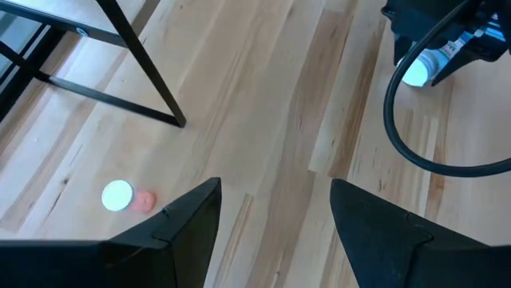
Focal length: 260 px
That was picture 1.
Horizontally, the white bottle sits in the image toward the right.
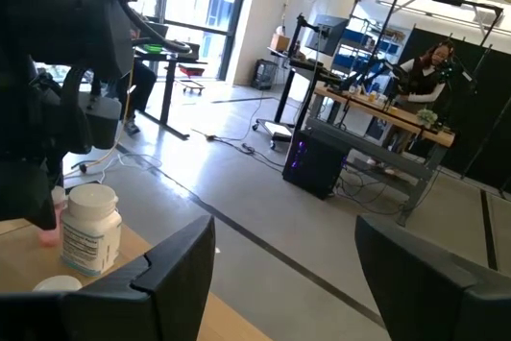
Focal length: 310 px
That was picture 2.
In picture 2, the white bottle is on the left.
